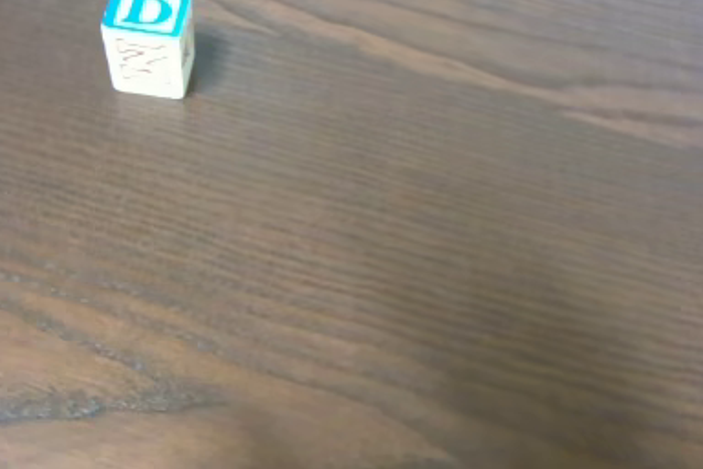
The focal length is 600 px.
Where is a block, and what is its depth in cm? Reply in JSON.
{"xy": [149, 24], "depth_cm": 22.3}
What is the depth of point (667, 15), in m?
0.331
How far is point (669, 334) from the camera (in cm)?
22.7
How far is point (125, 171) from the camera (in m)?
0.228
